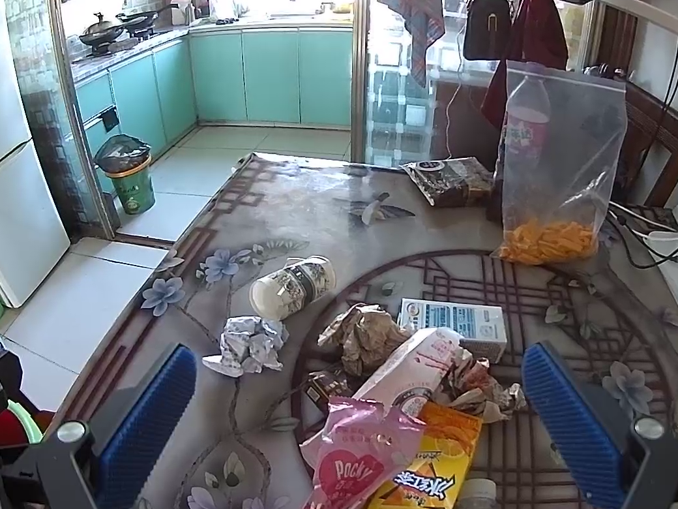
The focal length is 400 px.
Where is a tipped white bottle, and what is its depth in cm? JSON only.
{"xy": [291, 285], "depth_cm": 42.6}
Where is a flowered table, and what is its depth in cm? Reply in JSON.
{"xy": [590, 292], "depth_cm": 48.3}
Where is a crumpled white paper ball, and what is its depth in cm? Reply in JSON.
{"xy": [248, 344], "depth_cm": 35.8}
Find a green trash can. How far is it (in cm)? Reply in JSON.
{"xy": [128, 177], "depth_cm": 177.3}
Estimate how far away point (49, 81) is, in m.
1.264
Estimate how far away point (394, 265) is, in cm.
52.4
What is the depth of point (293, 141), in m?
2.572
